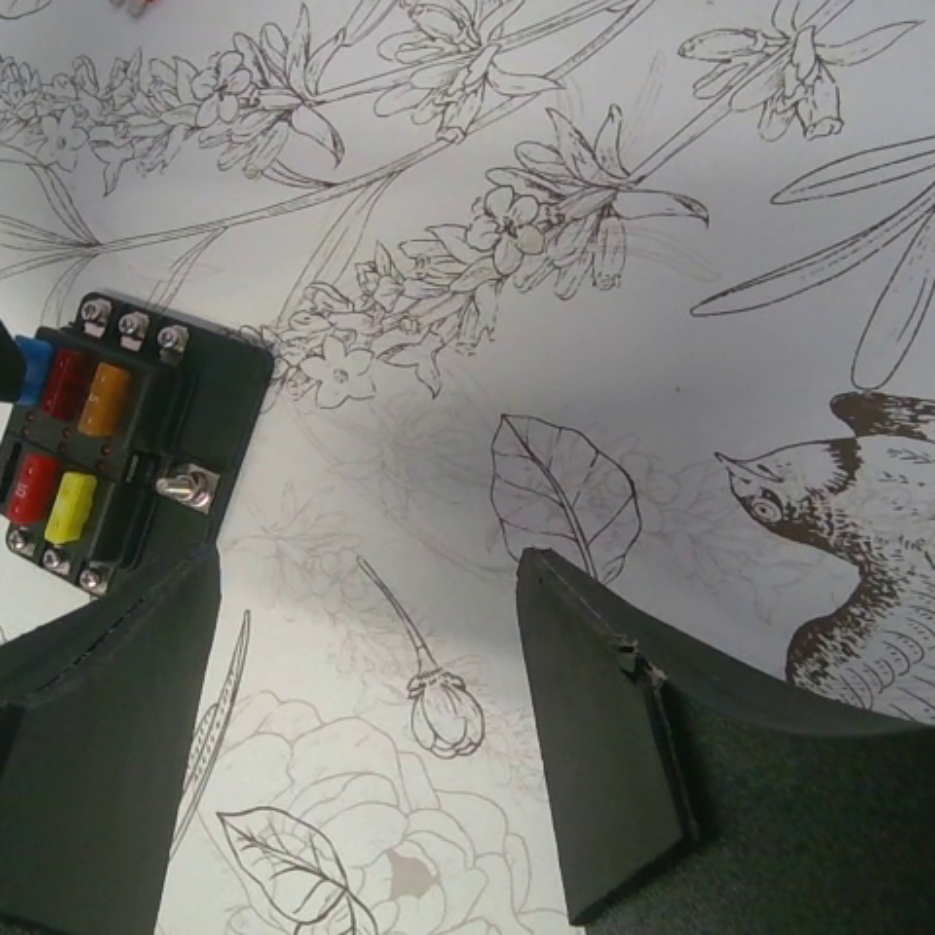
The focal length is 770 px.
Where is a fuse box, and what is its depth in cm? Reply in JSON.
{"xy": [131, 419], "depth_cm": 20.4}
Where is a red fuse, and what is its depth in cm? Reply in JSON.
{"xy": [41, 468], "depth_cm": 21.3}
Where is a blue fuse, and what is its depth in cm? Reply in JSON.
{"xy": [36, 351], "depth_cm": 21.0}
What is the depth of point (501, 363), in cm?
19.0
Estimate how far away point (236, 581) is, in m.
0.215
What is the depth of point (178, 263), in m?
0.229
